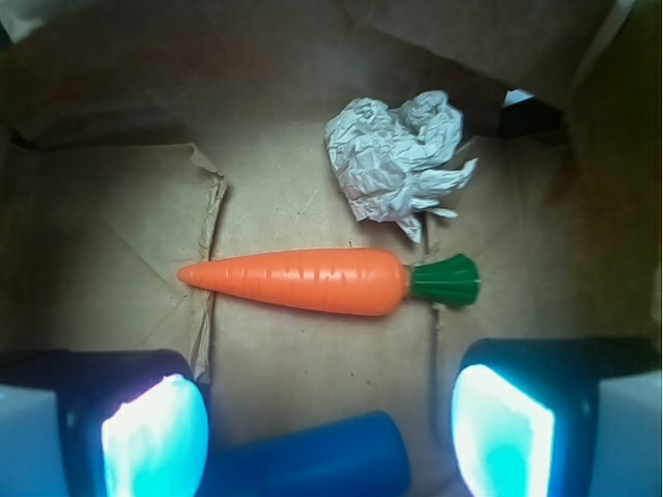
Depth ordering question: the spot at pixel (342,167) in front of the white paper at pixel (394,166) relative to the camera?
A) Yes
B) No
B
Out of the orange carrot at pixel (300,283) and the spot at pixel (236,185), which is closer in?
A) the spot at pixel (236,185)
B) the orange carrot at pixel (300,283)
B
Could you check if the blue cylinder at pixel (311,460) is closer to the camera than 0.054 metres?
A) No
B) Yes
A
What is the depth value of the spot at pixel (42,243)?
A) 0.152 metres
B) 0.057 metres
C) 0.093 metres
A
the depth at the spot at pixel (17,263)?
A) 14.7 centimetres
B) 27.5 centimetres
A
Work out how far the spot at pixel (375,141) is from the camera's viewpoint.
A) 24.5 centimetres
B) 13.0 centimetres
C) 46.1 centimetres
B
